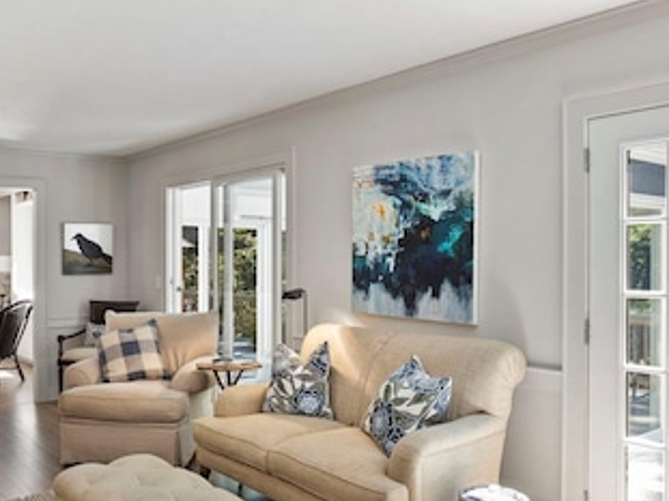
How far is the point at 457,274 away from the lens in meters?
3.91

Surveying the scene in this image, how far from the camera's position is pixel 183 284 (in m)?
6.48

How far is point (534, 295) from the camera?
11.8 feet

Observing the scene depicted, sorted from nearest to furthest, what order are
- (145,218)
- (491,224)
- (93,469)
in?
(93,469) < (491,224) < (145,218)

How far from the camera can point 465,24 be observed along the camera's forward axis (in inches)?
132

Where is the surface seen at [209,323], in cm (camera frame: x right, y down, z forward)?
(-95, 55, 516)

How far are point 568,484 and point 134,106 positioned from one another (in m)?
3.61

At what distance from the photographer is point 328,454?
10.5 feet

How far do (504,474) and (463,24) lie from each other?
2.24 metres

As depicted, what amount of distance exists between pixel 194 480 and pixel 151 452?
1.33 metres

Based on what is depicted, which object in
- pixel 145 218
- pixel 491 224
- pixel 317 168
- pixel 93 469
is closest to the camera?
pixel 93 469

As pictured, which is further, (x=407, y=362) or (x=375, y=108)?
(x=375, y=108)

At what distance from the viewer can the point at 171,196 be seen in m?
6.54

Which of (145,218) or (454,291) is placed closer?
(454,291)

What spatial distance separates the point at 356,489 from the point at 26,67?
2.88m

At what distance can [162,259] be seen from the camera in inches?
261

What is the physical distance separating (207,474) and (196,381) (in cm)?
67

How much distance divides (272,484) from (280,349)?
38.9 inches

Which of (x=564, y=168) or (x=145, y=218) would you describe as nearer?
(x=564, y=168)

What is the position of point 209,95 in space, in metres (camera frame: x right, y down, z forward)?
(-0.84, -1.03, 4.60)

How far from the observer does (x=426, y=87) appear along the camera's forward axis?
413 centimetres

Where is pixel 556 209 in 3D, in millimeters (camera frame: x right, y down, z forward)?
(1061, -196, 3521)

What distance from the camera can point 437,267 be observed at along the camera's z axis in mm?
4010
